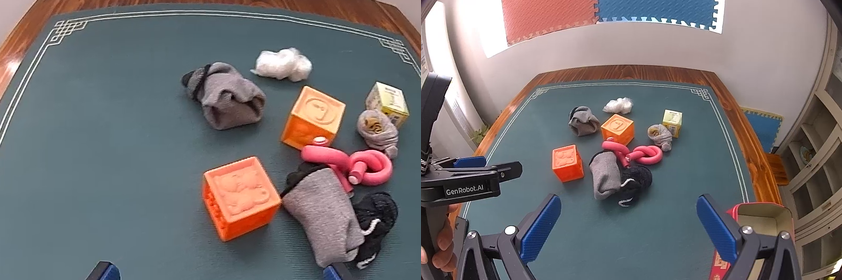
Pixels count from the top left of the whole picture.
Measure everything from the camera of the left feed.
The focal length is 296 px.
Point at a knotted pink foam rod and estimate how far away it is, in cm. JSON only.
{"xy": [350, 165], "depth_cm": 30.3}
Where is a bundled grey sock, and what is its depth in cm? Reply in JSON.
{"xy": [226, 94], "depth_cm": 30.6}
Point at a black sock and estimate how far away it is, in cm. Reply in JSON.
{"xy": [376, 219], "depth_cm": 26.7}
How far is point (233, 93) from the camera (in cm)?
30.8
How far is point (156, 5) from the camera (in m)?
0.494
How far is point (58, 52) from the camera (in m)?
0.417
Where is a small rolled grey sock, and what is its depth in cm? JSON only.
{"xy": [379, 131], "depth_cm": 33.7}
